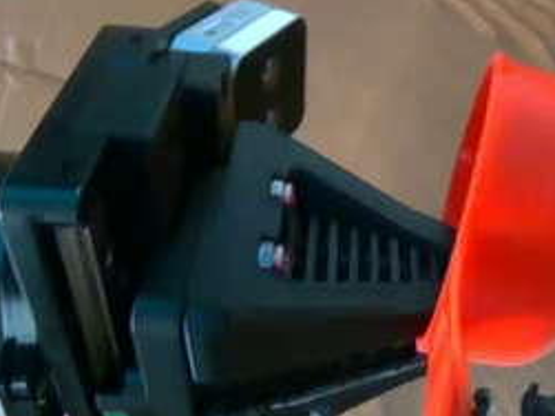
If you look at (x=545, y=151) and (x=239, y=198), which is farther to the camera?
(x=239, y=198)

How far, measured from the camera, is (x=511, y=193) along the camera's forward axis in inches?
4.96

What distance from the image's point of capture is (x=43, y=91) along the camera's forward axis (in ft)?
2.710

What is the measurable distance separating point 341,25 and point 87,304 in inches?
19.78

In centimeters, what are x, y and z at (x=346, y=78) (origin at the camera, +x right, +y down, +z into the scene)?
(5.6, -10.3, 57.4)

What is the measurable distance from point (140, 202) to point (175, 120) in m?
0.019

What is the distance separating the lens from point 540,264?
0.126 m

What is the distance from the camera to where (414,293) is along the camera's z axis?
14.9 cm

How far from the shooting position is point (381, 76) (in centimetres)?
53.1

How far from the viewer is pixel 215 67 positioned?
15.8 cm

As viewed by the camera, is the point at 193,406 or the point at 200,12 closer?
the point at 193,406

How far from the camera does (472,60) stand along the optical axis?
445 mm

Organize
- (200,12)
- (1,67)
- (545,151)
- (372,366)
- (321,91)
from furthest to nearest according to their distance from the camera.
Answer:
1. (1,67)
2. (321,91)
3. (200,12)
4. (372,366)
5. (545,151)

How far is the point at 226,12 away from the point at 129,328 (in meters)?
0.088

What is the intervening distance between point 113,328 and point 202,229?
0.026m

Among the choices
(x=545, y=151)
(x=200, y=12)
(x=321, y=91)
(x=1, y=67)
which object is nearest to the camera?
(x=545, y=151)

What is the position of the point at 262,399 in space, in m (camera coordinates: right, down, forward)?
(-0.003, 0.039, 0.148)

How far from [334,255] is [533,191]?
4.6 centimetres

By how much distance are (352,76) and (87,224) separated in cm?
46.2

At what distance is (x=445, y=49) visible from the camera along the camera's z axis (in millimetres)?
470

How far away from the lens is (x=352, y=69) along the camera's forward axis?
566 mm

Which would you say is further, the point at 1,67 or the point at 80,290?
the point at 1,67

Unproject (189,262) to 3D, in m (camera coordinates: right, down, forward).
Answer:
(-0.016, 0.010, 0.142)
